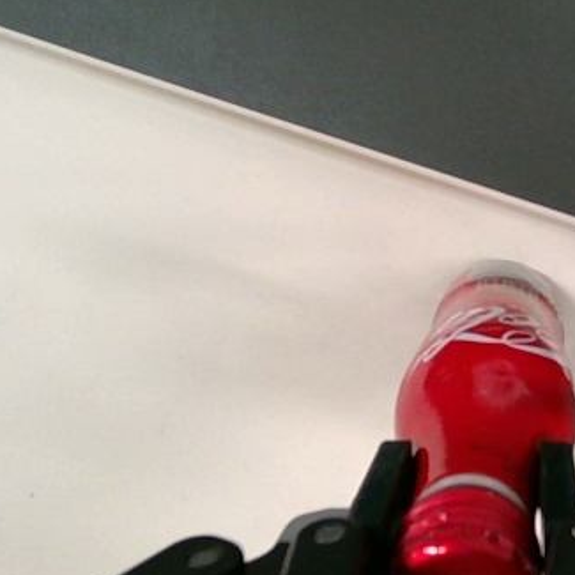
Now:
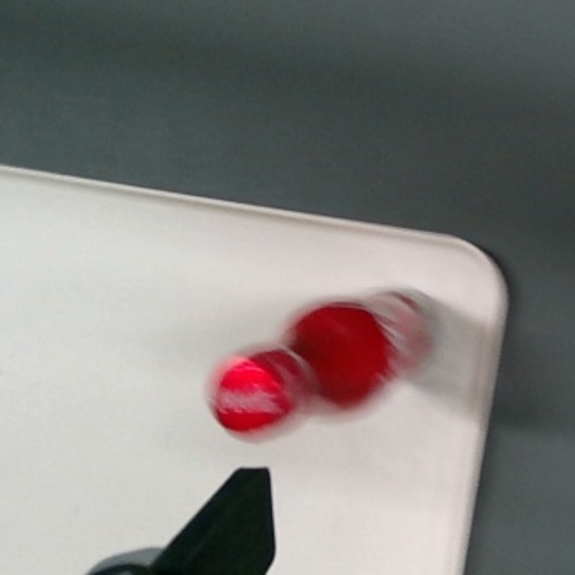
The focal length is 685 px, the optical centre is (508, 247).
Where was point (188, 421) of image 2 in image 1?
[204, 409]
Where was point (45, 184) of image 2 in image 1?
[50, 60]
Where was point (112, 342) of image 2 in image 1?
[115, 287]
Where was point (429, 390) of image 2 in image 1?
hidden
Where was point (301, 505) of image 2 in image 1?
hidden
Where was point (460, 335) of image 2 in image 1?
out of view
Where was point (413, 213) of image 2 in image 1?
[551, 183]
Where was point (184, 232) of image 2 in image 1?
[235, 157]
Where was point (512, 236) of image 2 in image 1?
out of view
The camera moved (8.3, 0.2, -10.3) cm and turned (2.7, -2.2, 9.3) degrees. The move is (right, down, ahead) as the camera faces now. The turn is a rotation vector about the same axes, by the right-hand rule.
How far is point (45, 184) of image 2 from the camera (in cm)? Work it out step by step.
Match in image 1: (50, 60)
Lens distortion: too large to triangulate
Depth ≈ 42.1 cm
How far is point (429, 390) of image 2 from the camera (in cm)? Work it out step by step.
Match in image 1: hidden, so can't triangulate
Depth ≈ 39.8 cm
